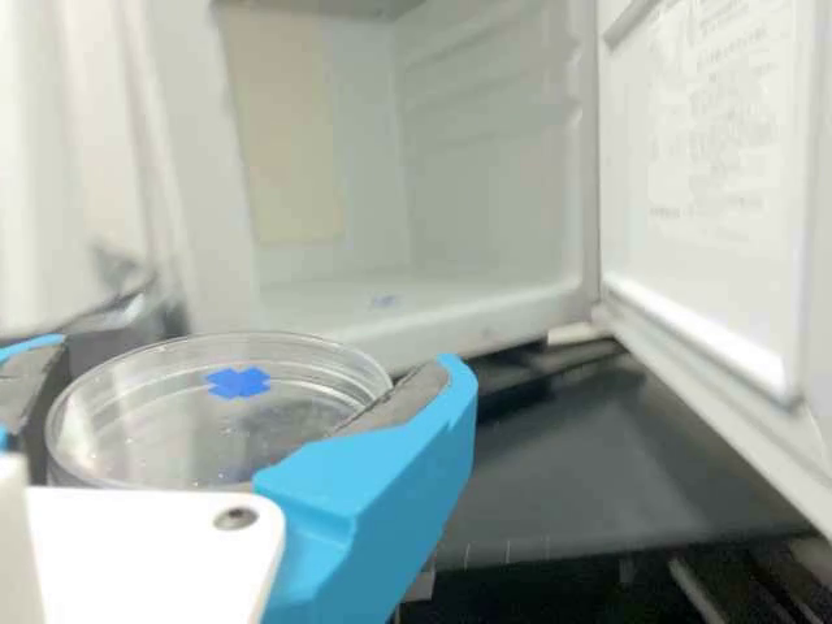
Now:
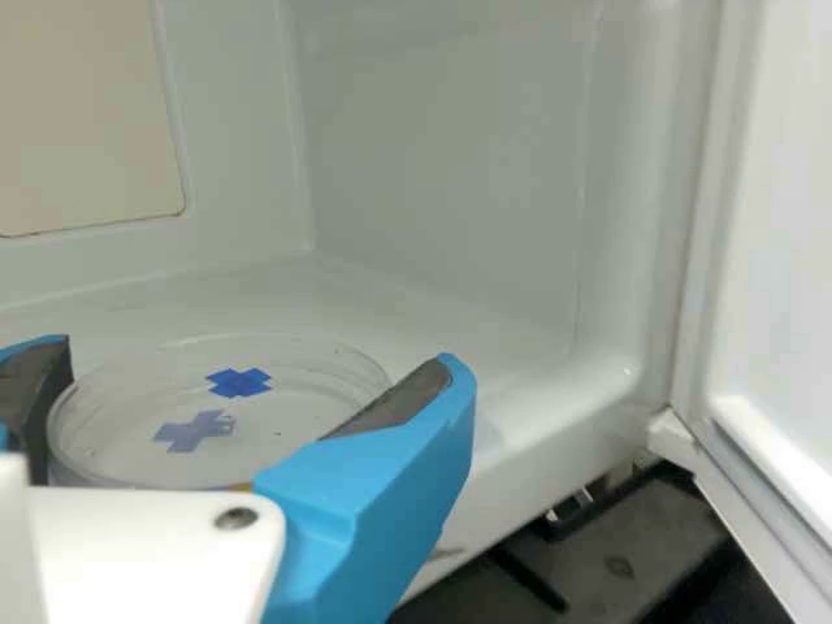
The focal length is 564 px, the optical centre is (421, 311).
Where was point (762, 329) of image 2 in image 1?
[615, 243]
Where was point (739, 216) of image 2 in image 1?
[606, 201]
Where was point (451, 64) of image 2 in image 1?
[489, 148]
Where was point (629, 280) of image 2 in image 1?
[573, 238]
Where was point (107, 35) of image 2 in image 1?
[306, 141]
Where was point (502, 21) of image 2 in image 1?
[512, 128]
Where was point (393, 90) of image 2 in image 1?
[458, 162]
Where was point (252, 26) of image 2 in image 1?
[378, 133]
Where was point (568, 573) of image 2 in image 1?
[545, 360]
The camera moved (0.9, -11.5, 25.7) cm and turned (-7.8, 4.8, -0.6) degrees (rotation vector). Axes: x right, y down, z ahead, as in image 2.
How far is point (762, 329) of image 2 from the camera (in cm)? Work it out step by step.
Match in image 1: (615, 243)
Lens distortion: small
Without the rotation = (615, 243) rotated by (7.8, -4.8, 0.6) degrees = (569, 168)
Parallax in x = 569 − 762 = -193 px
Pixels from centre = 569 − 421 = 148 px
Depth = (focal length × move right − pixels from centre × move ahead) / parallax = (564 × 0.9 − 148 × 25.7) / (-193) = (507.6 − 3803.6) / (-193) = -3296 / (-193) = 17.1 cm
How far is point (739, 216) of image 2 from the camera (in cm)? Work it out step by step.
Match in image 1: (606, 201)
Lens distortion: small
Without the rotation = (606, 201) rotated by (7.8, -4.8, 0.6) degrees = (562, 124)
Parallax in x = 562 − 739 = -177 px
Pixels from centre = 562 − 421 = 141 px
Depth = (focal length × move right − pixels from centre × move ahead) / parallax = (564 × 0.9 − 141 × 25.7) / (-177) = (507.6 − 3623.7) / (-177) = -3116.1 / (-177) = 17.6 cm
